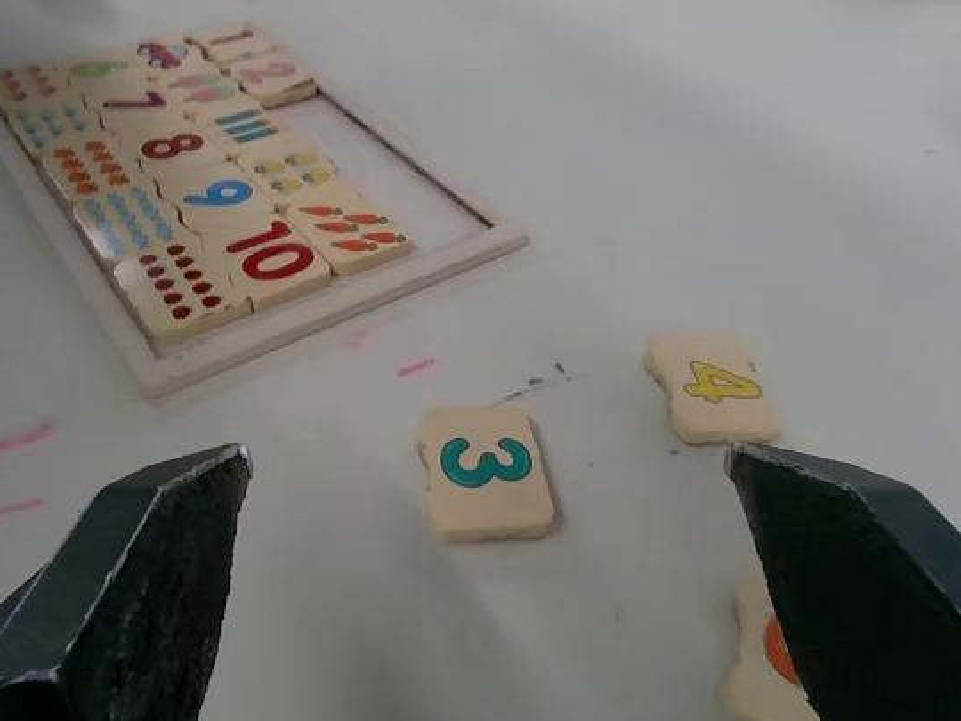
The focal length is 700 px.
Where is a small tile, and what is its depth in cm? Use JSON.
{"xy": [490, 494], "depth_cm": 15.7}
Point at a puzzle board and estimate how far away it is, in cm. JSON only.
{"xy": [230, 209], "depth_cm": 22.2}
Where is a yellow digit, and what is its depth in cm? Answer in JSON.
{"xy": [716, 383], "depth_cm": 18.4}
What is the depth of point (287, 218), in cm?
22.0
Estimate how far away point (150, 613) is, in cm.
6.9
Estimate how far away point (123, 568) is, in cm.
6.5
